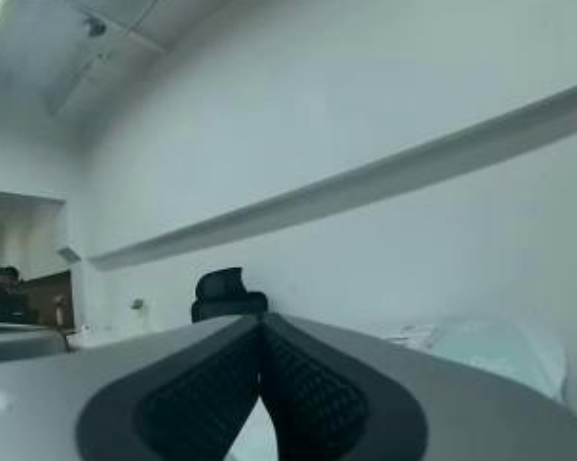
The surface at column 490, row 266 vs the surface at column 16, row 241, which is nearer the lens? The surface at column 490, row 266
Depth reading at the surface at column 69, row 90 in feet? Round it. 7 feet
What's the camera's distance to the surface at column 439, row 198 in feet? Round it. 4 feet
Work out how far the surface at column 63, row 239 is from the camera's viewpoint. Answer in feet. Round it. 8 feet
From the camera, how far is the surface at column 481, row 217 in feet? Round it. 4 feet
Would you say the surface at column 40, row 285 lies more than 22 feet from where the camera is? Nope
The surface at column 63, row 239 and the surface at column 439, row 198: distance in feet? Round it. 11 feet
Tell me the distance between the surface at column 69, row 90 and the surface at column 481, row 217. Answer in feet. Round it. 12 feet
